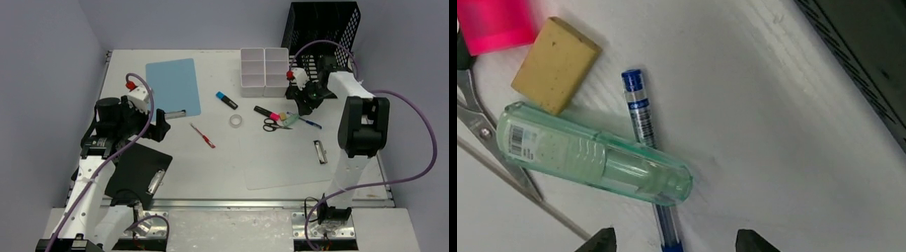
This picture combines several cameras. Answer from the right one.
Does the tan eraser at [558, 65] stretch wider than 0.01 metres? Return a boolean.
true
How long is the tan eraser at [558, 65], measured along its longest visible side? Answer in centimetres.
3.4 centimetres
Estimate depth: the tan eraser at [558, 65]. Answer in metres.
0.154 metres
